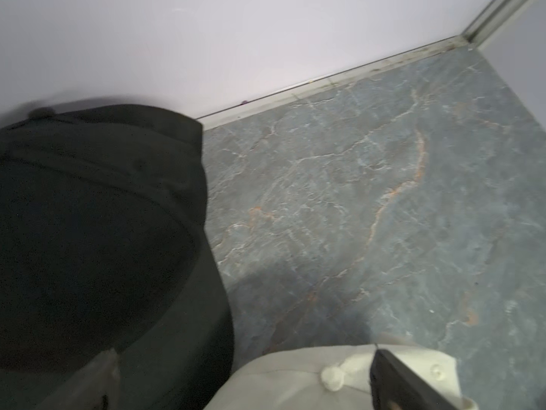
How would you describe where the cap at (295, 401) is, relative to the fingers, on all three gripper axes?
Options: 3.4 cm right, then 7.6 cm up, then 3.1 cm forward | 3.4 cm left, then 7.6 cm up, then 3.1 cm forward | 3.4 cm right, then 7.6 cm down, then 3.1 cm forward | 3.4 cm left, then 7.6 cm down, then 3.1 cm forward
3.4 cm right, then 7.6 cm down, then 3.1 cm forward
